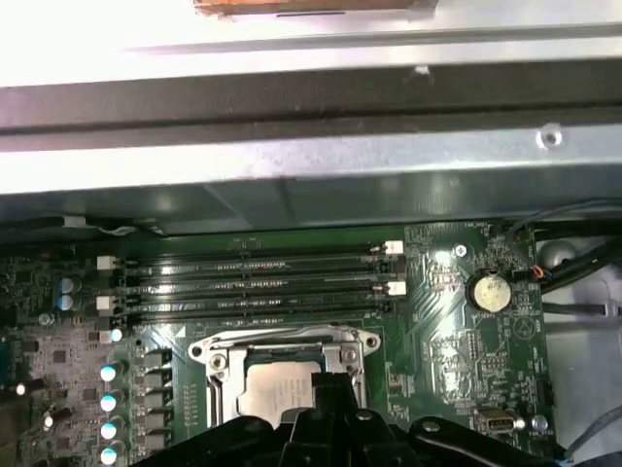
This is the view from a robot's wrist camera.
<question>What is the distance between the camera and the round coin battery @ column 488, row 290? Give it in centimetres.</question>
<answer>20.6 cm</answer>
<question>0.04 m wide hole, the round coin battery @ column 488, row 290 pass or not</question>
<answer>yes</answer>
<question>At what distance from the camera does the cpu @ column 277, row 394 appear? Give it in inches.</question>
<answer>7.8 in</answer>
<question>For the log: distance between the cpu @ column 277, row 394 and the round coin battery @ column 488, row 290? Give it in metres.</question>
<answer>0.124 m</answer>
